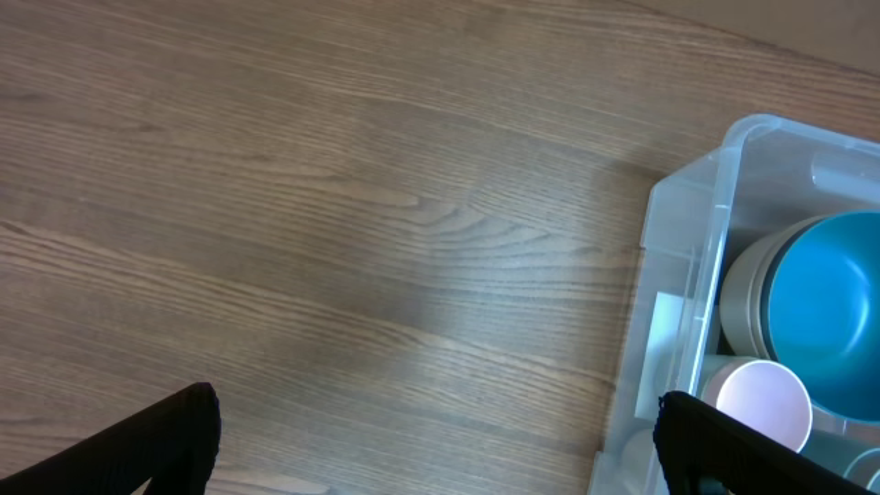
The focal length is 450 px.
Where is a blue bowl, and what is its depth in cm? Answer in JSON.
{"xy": [820, 304], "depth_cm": 41.7}
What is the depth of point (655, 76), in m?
0.457
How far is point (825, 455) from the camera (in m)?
0.370
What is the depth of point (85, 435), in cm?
40.4
